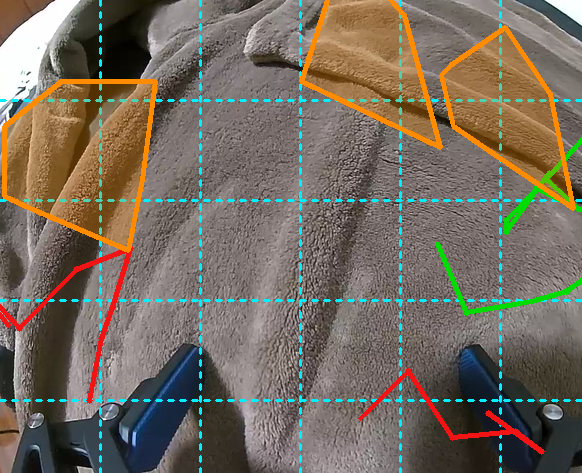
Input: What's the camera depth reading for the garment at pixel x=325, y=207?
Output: 13 centimetres
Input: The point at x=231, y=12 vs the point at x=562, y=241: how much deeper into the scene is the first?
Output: 8 centimetres
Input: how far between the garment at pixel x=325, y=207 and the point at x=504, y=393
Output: 10 centimetres
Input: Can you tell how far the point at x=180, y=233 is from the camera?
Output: 13 centimetres
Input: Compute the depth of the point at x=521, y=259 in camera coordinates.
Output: 11 centimetres
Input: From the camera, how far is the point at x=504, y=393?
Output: 7 centimetres
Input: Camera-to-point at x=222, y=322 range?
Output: 12 centimetres
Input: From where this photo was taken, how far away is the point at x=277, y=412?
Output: 10 centimetres
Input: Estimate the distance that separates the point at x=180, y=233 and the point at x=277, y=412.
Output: 9 centimetres
